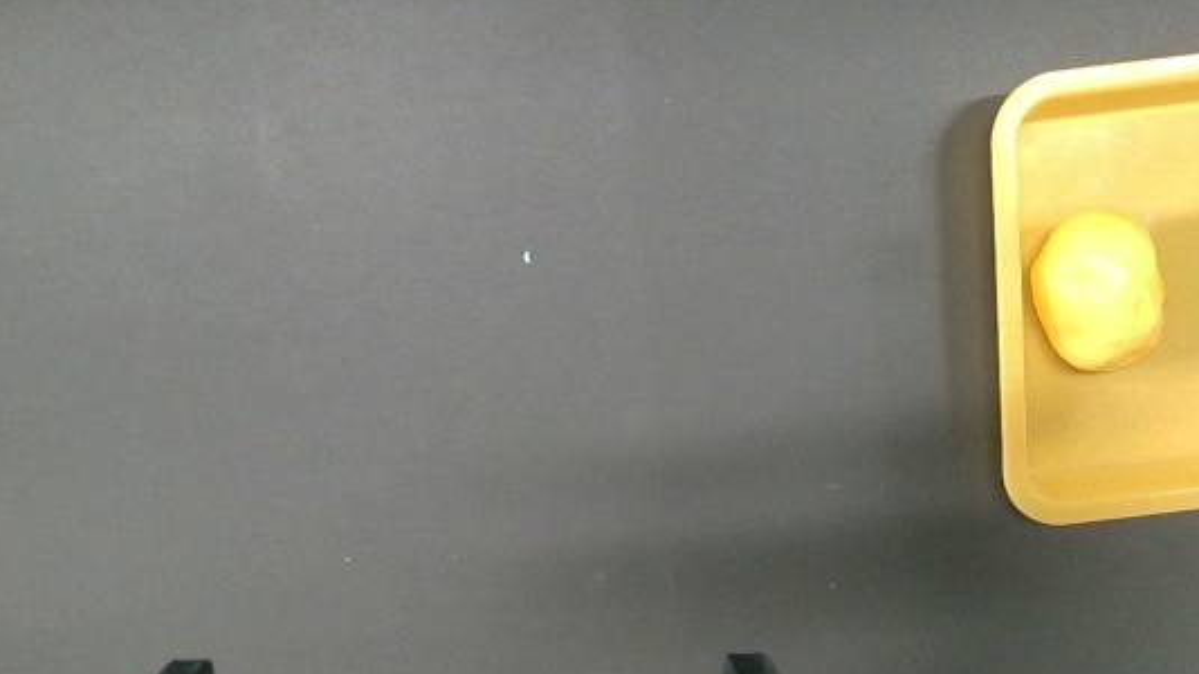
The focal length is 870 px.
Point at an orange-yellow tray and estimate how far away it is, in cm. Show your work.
Position in the image: (1137, 140)
Endpoints: (1115, 66), (1115, 517)
Size in the image = 517 - 66 = 451 px
True size ≈ 26.5 cm
Depth = focal length * true size / size in the image = 870 * 26.5 / 451 = 51.1 cm
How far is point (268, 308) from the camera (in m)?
0.53
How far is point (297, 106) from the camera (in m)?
0.51
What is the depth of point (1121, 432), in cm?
53.8
